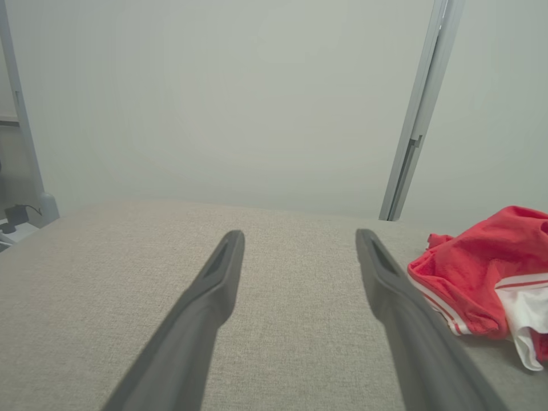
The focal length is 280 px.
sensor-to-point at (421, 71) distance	669 millimetres
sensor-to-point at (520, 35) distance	620 millimetres
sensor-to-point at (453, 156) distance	738 millimetres
